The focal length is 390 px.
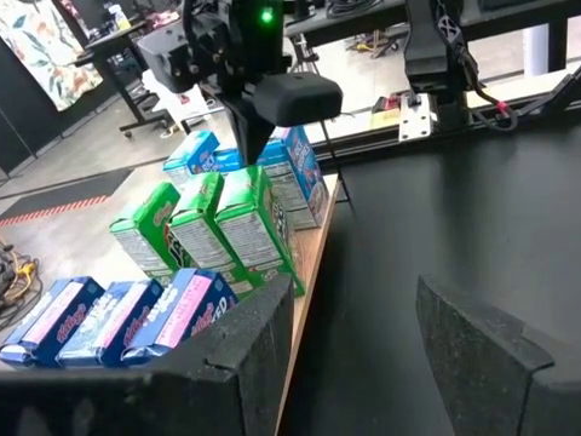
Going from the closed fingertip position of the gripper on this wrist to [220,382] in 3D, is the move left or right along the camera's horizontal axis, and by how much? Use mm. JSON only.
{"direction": "left", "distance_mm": 28}

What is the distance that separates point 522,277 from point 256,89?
30.4 centimetres

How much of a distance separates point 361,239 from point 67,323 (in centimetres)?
32.8

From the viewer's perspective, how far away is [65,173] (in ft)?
14.537

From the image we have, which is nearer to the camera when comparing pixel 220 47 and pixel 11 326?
pixel 220 47

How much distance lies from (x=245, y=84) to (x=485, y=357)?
0.303m

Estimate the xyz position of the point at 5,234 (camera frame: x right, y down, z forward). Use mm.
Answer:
(-2520, 147, 3653)

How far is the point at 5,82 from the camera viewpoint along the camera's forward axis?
511.8cm

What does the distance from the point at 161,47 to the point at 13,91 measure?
20.136 feet

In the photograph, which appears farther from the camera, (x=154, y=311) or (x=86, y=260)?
(x=86, y=260)

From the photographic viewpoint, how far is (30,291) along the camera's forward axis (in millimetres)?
2637

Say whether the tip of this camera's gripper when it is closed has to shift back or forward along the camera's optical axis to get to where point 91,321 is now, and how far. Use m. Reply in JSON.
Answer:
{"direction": "forward", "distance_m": 0.179}

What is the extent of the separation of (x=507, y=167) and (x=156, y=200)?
438 mm

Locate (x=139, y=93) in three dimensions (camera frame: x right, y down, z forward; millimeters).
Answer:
(-1761, -1460, 4757)

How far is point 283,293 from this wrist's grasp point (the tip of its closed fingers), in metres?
0.027

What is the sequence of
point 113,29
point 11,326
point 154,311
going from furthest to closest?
point 113,29 → point 11,326 → point 154,311

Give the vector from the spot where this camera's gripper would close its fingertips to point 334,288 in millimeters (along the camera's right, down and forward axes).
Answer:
(33, 62, 344)

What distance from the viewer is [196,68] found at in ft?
0.942

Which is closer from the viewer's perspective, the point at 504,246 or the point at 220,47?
the point at 220,47

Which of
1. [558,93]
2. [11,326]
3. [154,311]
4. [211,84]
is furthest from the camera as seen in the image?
[11,326]

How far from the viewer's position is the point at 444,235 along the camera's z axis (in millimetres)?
450

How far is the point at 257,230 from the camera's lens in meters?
0.345

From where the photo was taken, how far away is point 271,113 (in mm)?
282

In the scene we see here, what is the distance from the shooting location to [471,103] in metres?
0.627

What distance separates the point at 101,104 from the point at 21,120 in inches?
41.64

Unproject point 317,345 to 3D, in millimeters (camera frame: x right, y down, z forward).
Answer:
(29, 131, 399)

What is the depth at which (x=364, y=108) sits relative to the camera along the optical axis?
112.52 inches
